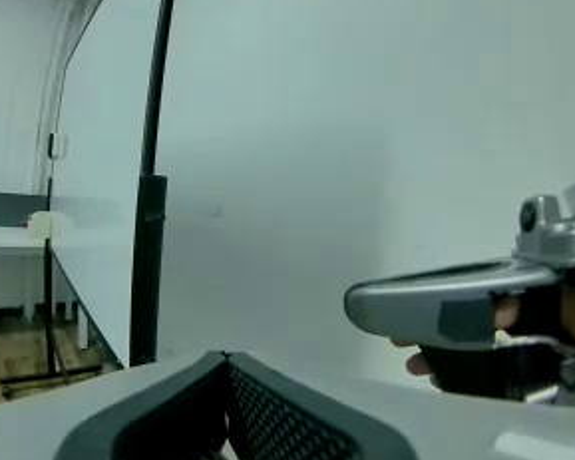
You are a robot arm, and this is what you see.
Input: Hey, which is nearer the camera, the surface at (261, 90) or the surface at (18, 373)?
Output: the surface at (261, 90)
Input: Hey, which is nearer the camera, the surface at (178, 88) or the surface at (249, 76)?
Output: the surface at (249, 76)
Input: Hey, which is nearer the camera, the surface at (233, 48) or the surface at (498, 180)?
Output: the surface at (498, 180)
